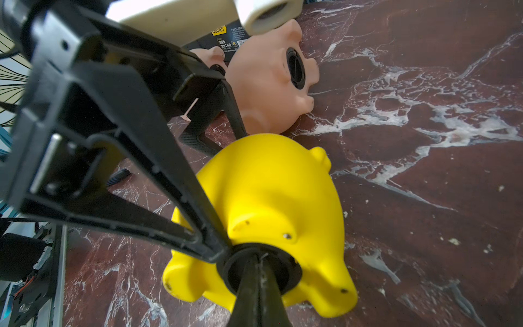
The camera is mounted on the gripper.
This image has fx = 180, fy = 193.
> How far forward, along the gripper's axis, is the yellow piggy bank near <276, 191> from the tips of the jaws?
Ignoring sideways offset, the yellow piggy bank near <276, 191> is ahead of the fingertips along the approach axis by 0.4 inches.
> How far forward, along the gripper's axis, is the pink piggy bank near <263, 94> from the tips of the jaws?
Ignoring sideways offset, the pink piggy bank near <263, 94> is ahead of the fingertips along the approach axis by 5.3 inches.
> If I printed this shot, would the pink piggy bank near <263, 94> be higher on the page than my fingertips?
Yes.
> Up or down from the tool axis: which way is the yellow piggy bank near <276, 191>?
In the gripper's frame, pointing straight at the yellow piggy bank near <276, 191> requires the gripper to move up.
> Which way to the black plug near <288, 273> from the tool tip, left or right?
Relative to my fingers, the black plug near <288, 273> is on my right.
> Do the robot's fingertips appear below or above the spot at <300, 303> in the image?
The robot's fingertips appear above the spot at <300, 303> in the image.
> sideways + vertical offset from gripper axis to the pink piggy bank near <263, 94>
In the gripper's own frame, pointing the fingers straight at the pink piggy bank near <263, 94> calls for a shift of 0.2 inches to the right and 2.4 inches up.
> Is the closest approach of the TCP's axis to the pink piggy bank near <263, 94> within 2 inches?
No.
